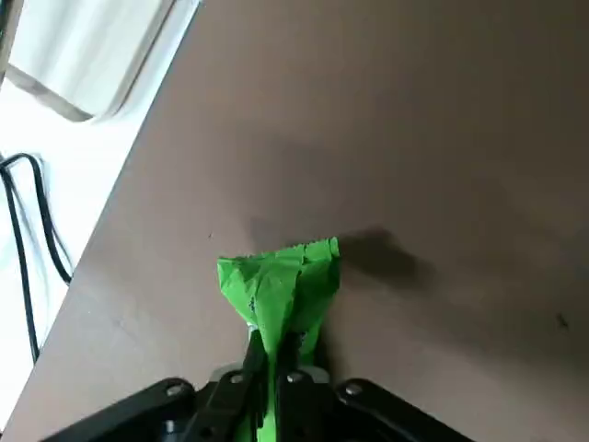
is there a green chips packet here
Reply YES or NO. YES
please estimate depth for the surface at (207, 168)
Answer in cm. 22.6 centimeters
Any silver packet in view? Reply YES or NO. NO
